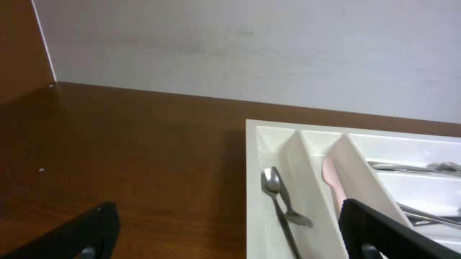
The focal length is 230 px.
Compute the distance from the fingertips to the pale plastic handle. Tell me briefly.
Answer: About 330 millimeters from the pale plastic handle.
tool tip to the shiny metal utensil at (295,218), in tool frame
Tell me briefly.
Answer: That's 82 millimeters right, 159 millimeters down and 146 millimeters forward.
